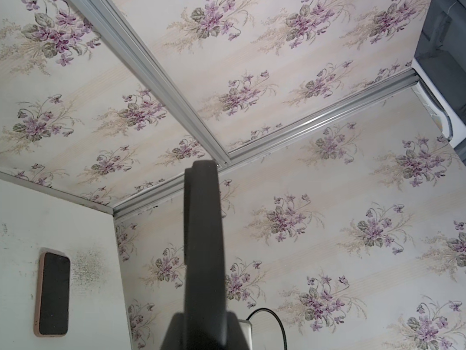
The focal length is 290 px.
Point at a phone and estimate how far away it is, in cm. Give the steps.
Position in the image: (55, 264)
Opposite edges: (37, 292), (69, 294)
Apparent size = √((69 − 37)² + (294 − 292)²) = 32 px
True size ≈ 6.5 cm
Depth = focal length × true size / apparent size = 290 × 6.5 / 32 = 58.9 cm
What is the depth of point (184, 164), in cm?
88.8
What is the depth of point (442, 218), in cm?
70.5
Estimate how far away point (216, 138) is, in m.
0.816
